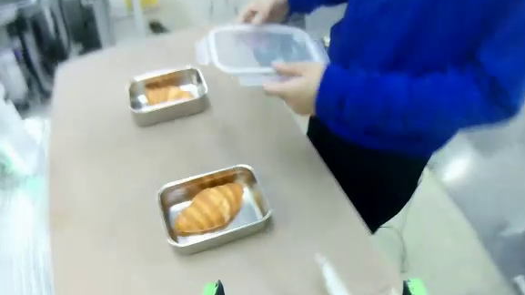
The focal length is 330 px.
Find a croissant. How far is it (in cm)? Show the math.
Pixel: (215, 206)
Endpoints: (175, 219), (241, 200)
Apparent size = √((241 − 175)² + (219 − 200)²) = 69 px
Physical size ≈ 12.4 cm
Depth = focal length × physical size ÷ apparent size = 330 × 12.4 ÷ 69 = 59.3 cm
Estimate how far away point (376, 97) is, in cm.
45.6
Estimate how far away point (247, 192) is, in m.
0.632
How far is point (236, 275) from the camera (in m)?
0.534
